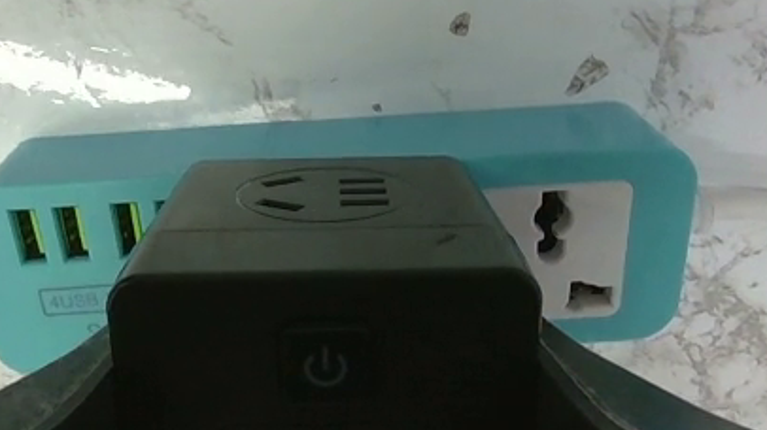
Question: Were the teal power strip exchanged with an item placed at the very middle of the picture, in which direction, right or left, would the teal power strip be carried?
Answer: right

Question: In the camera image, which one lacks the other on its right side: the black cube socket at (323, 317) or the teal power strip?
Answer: the black cube socket

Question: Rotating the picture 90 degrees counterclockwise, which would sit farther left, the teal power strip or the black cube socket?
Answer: the teal power strip

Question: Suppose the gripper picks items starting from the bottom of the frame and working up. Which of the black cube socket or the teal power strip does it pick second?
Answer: the teal power strip

